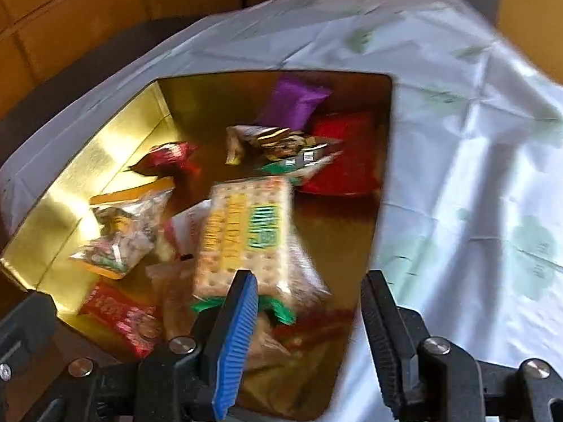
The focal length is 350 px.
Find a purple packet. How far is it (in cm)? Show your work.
Location: (295, 99)
Endpoints: (271, 94), (310, 116)
Size in pixels = sqrt((310 - 271)^2 + (116 - 94)^2) = 45 px
Real size: about 4.2 cm
Distance = focal length * real size / size in pixels = 350 * 4.2 / 45 = 32.7 cm
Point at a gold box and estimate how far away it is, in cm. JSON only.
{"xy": [195, 109], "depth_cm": 38.4}
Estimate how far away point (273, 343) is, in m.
0.17
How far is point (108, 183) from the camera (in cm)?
31.7
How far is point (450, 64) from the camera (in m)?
0.40
